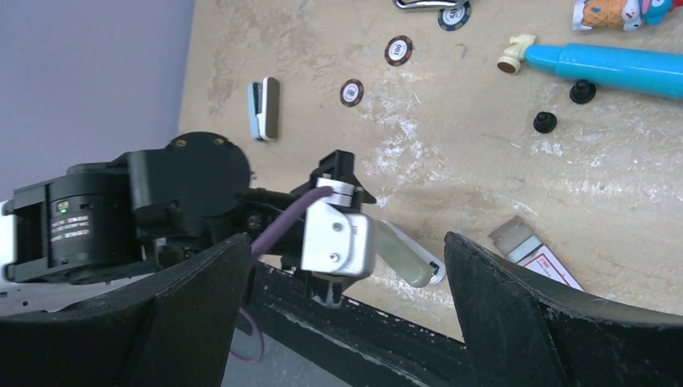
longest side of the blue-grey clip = 99 mm
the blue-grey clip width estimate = 53 mm
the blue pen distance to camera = 297 mm
